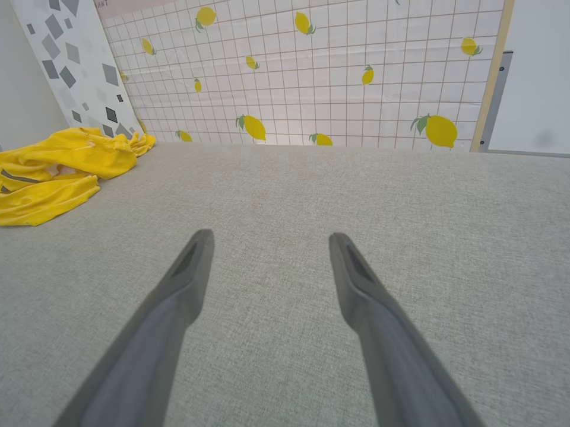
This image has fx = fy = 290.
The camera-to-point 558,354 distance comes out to 17.2 centimetres.
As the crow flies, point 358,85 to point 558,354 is 81.0 centimetres.
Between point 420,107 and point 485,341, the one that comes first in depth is point 485,341.
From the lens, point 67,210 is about 37.1 centimetres away.
